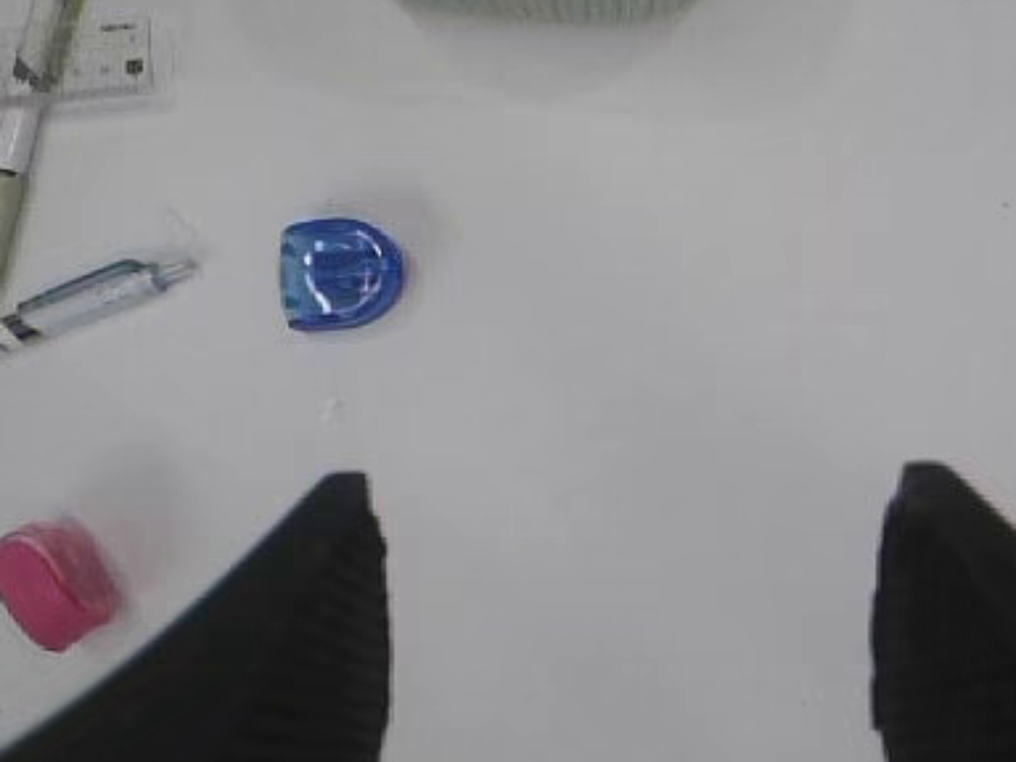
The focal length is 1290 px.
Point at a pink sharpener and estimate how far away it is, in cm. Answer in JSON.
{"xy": [48, 580], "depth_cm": 39.8}
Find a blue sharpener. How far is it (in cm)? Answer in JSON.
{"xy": [337, 273], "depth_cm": 43.7}
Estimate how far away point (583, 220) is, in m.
0.46
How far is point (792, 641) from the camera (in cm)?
42.7
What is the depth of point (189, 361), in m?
0.45
